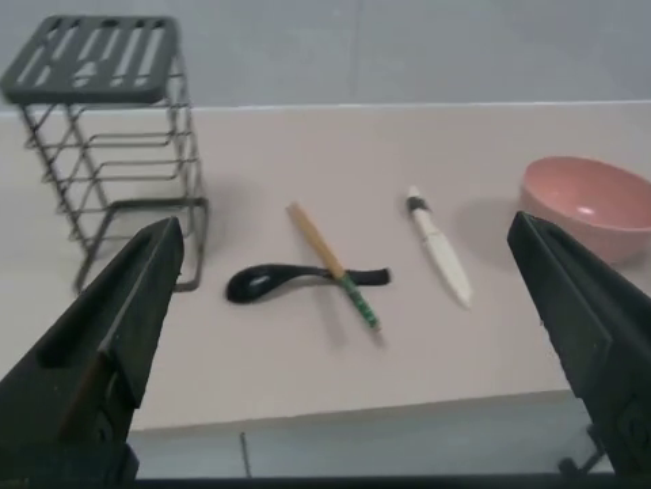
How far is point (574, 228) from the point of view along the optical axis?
0.437m

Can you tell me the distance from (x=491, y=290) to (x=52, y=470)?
1.448ft

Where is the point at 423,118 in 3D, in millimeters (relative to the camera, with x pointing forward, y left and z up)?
(784, -172, 221)

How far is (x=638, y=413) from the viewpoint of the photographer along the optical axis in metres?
0.077

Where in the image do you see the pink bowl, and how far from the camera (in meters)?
[597, 204], 0.534 meters

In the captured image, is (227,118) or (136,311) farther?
(227,118)

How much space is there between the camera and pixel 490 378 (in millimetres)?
361

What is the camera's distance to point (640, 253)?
523 mm

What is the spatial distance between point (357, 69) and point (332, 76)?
43 millimetres

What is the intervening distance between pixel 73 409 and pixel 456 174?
63.5 cm

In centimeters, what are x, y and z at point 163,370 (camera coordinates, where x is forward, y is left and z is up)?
(34.7, 12.9, -10.0)

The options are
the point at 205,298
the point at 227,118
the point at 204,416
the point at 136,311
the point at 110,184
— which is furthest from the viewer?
the point at 227,118

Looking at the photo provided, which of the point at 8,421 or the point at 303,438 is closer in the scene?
the point at 8,421

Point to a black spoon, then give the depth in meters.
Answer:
[254, 283], 0.404 meters

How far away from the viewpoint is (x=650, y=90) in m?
0.876

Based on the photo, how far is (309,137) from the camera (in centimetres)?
71.0

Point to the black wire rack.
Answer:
[106, 129]

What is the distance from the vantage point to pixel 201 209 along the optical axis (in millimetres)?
522

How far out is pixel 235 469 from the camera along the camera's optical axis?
0.390 meters

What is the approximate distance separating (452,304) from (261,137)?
16.44 inches

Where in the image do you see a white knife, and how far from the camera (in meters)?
(440, 245), 0.489 meters
